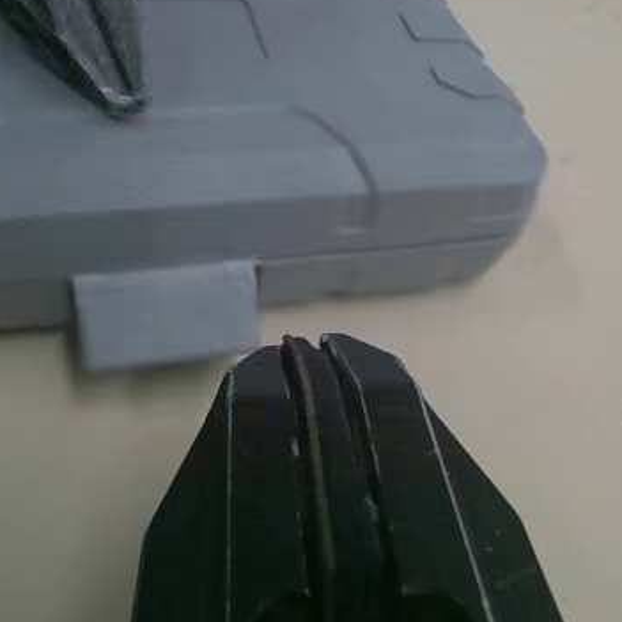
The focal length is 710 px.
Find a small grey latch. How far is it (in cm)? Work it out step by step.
Location: (165, 316)
Endpoints: (79, 324), (255, 308)
Size in pixels = sqrt((255 - 79)^2 + (324 - 308)^2) = 177 px
True size ≈ 3.7 cm
Depth = focal length * true size / size in pixels = 710 * 3.7 / 177 = 14.8 cm
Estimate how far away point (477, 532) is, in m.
0.061
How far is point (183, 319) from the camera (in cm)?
14.8
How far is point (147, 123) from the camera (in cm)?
14.7
